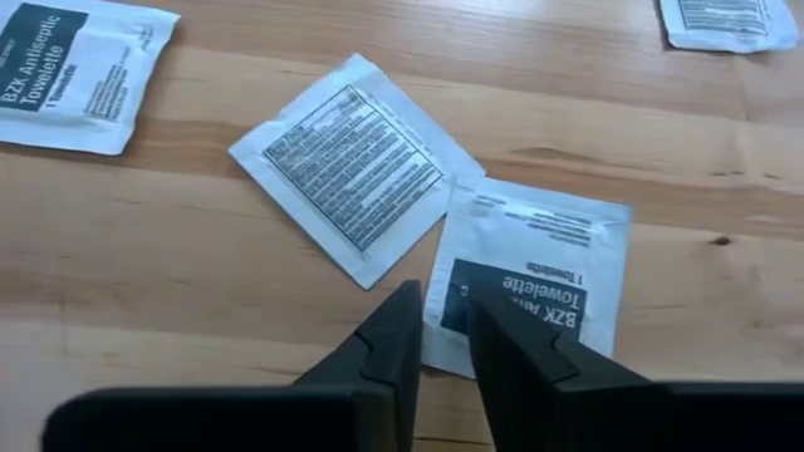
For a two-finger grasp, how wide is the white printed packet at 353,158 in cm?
Approx. 5.3cm
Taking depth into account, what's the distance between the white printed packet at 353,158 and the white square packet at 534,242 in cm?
Approx. 5.5cm
